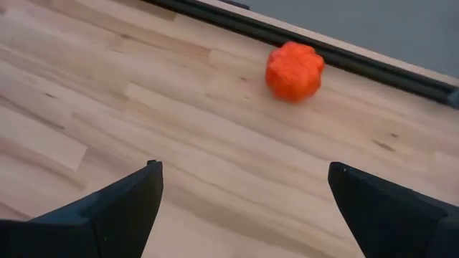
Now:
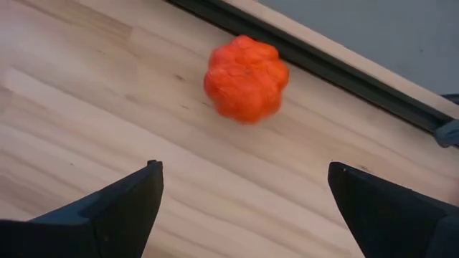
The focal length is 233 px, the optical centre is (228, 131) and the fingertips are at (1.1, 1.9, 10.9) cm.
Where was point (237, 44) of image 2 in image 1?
[286, 46]
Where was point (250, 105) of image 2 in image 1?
[299, 82]
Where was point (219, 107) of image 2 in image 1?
[275, 88]
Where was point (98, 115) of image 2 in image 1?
[185, 109]
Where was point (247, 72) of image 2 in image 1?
[295, 60]
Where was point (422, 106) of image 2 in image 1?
[429, 80]
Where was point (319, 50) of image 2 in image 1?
[341, 49]
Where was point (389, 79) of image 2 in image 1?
[395, 63]
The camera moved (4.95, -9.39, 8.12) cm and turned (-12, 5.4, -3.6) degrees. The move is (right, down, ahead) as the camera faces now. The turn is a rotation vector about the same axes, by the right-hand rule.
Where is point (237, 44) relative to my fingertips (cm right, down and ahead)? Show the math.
Same point in image 1: (286, 46)
Lens distortion: small
Without the rotation = (286, 46) rotated by (12, -5.4, 3.6) degrees = (275, -9)
Shift in y = -9 − 44 = -53 px
Pixels from centre = -9 − 131 = -140 px
Depth = (focal length × move down − pixels from centre × move ahead) ÷ shift = (233 × (-9.39) − (-140) × 8.12) ÷ (-53) = (-2187.87 − (-1136.8)) ÷ (-53) = -1051.07 ÷ (-53) = 19.8 cm
Right of the camera = (x − centre x) × depth ÷ focal length = (237 − 228) × 19.8 ÷ 233 = 0.8 cm
Down from the camera = (y − centre y) × depth ÷ focal length = (44 − 131) × 19.8 ÷ 233 = -7.4 cm
From the fingertips = (right, down, depth) − fingertips = (0.8, -7.4, 19.8) − (1.1, 1.9, 10.9) = (-0.3, -9.3, 8.9) cm
Is that point where the fingertips would close? no
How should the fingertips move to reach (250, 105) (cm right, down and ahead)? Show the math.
Same point in image 1: (299, 82)
Lens distortion: small
Without the rotation = (299, 82) rotated by (12, -5.4, 3.6) degrees = (284, 34)
Shift in y = 34 − 105 = -71 px
Pixels from centre = 34 − 131 = -97 px
Depth = (focal length × move down − pixels from centre × move ahead) ÷ shift = (233 × (-9.39) − (-97) × 8.12) ÷ (-71) = (-2187.87 − (-787.64)) ÷ (-71) = -1400.23 ÷ (-71) = 19.7 cm
Right of the camera = (x − centre x) × depth ÷ focal length = (250 − 228) × 19.7 ÷ 233 = 1.9 cm
Down from the camera = (y − centre y) × depth ÷ focal length = (105 − 131) × 19.7 ÷ 233 = -2.2 cm
From the fingertips = (right, down, depth) − fingertips = (1.9, -2.2, 19.7) − (1.1, 1.9, 10.9) = (0.8, -4.1, 8.8) cm
Is that point where the fingertips would close? no
